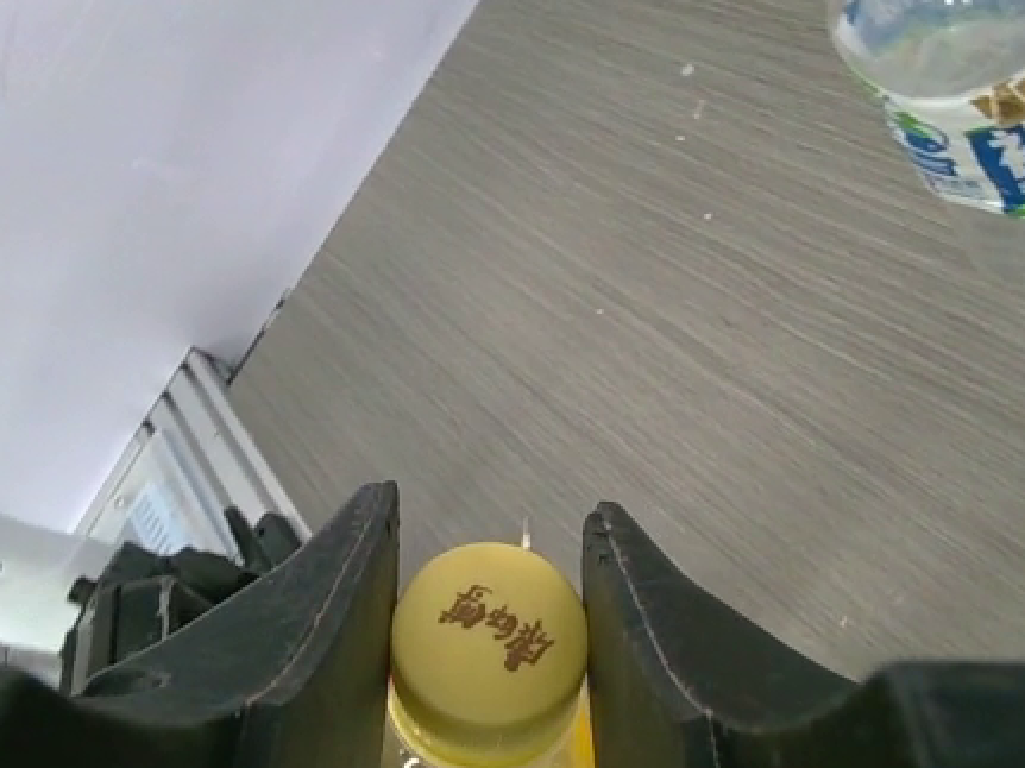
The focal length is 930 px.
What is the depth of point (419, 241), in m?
0.61
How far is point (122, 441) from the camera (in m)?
0.77
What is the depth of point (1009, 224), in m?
0.29
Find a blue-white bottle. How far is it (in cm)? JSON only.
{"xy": [992, 13], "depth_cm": 22.3}
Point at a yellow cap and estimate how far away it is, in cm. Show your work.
Position in the image: (491, 631)
Edge pixels: (393, 656), (586, 656)
Size in pixels = 586 − 393 = 193 px
Physical size ≈ 2.6 cm
Distance = focal length × physical size ÷ size in pixels = 930 × 2.6 ÷ 193 = 12.5 cm
